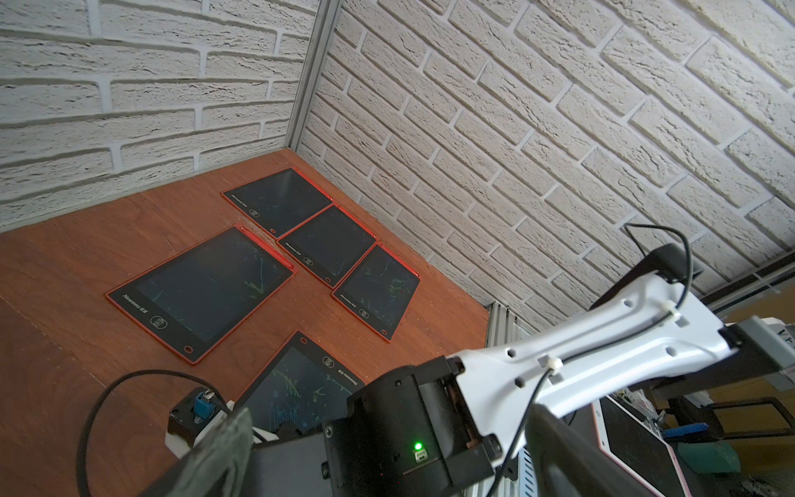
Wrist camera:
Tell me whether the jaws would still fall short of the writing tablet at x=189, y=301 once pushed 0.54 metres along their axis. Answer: Nope.
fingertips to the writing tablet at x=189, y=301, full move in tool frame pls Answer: 0.292 metres left, then 0.147 metres down, then 0.269 metres forward.
